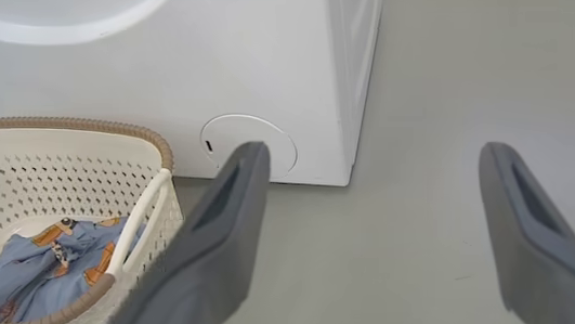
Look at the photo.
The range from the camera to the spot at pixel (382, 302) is 509 millimetres.
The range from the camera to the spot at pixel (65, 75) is 540 millimetres.
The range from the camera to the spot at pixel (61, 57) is 525 millimetres.
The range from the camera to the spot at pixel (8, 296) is 468 millimetres.
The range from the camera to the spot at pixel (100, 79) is 534 millimetres.
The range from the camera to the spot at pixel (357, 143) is 647 millimetres.
